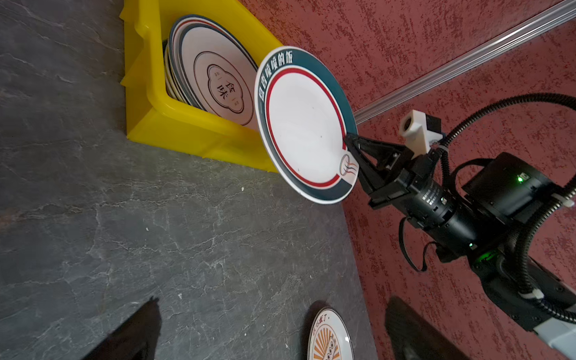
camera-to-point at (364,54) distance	60.0 cm
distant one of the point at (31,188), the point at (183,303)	The point at (183,303)
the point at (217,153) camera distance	33.7 cm
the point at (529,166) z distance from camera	25.9 cm
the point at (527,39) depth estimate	62.7 cm
